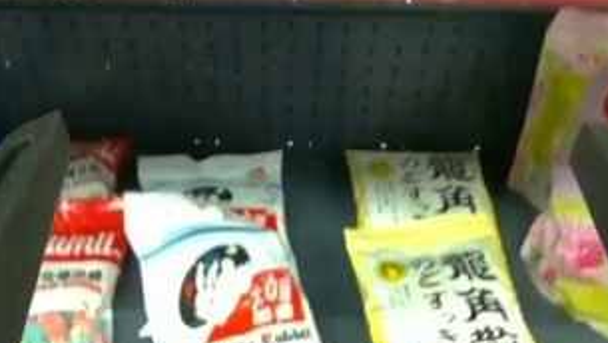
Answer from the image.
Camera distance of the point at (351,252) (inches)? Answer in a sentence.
In this image, the depth of the point at (351,252) is roughly 19.7 inches.
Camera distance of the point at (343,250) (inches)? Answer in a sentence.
In this image, the depth of the point at (343,250) is roughly 20.3 inches.
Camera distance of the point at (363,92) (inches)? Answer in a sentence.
In this image, the depth of the point at (363,92) is roughly 21.2 inches.
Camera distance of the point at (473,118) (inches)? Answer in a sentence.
In this image, the depth of the point at (473,118) is roughly 22.0 inches.
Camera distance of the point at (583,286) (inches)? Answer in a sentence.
In this image, the depth of the point at (583,286) is roughly 18.4 inches.
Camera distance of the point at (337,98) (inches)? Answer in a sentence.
In this image, the depth of the point at (337,98) is roughly 21.4 inches.
